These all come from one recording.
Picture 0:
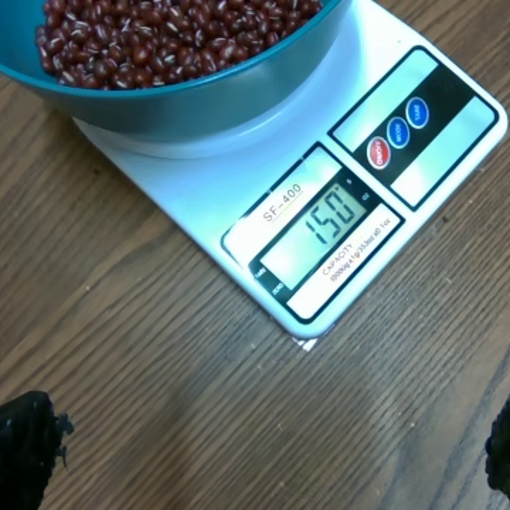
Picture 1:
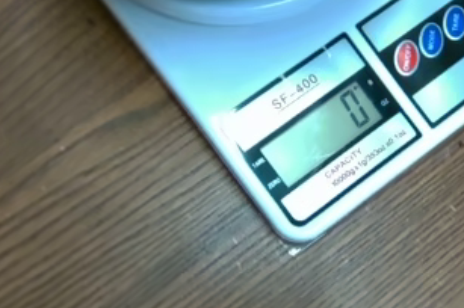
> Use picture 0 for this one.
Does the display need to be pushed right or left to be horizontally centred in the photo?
left
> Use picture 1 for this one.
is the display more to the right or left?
right
